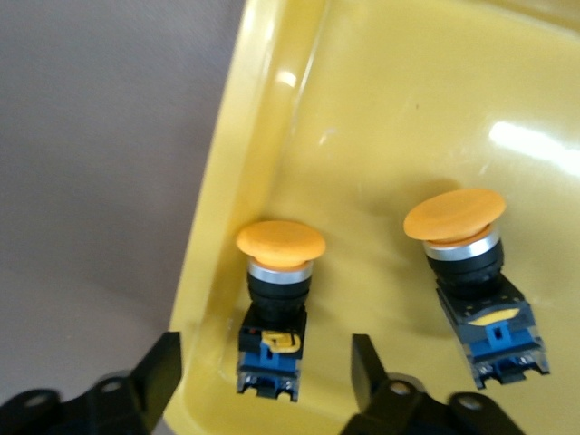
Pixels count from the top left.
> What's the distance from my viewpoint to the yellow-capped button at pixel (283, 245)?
6 in
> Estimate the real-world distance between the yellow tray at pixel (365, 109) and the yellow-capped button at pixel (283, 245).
3 in
